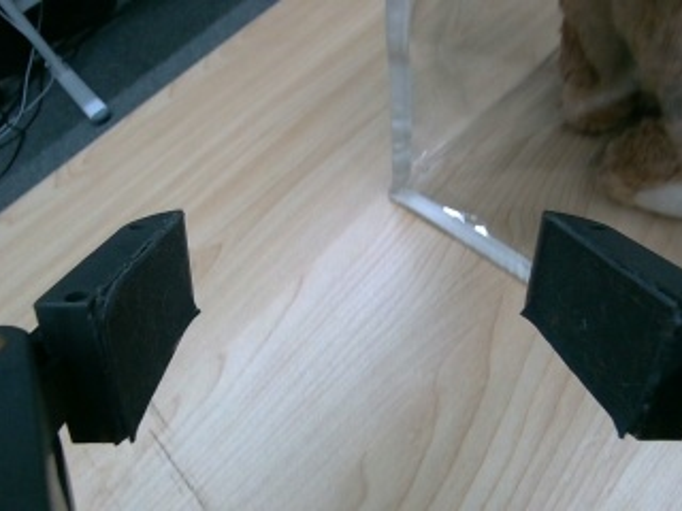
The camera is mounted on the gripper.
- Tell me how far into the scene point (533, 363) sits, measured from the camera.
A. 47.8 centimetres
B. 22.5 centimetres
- B
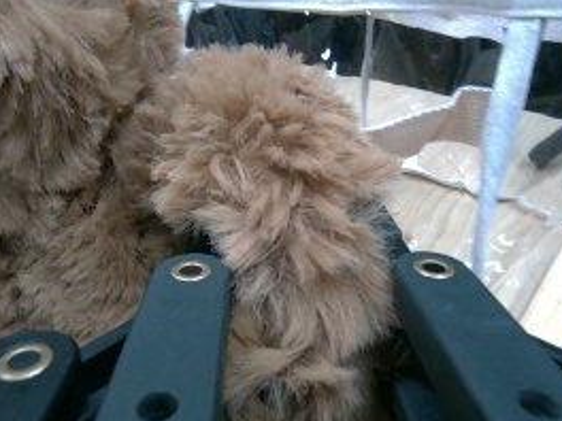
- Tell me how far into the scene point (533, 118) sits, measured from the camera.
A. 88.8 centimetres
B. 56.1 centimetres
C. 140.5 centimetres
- B
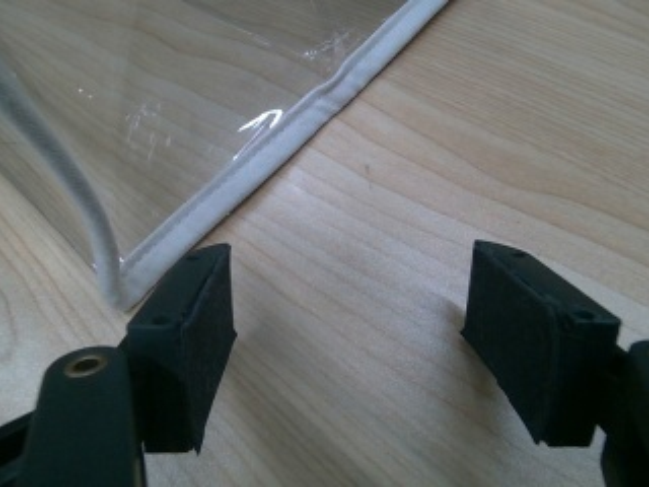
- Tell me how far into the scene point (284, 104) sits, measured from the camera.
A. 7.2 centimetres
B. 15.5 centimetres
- B
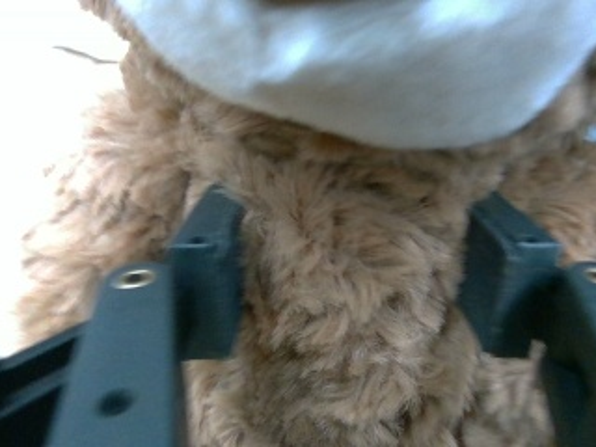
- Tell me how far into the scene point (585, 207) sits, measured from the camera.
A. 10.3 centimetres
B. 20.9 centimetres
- A
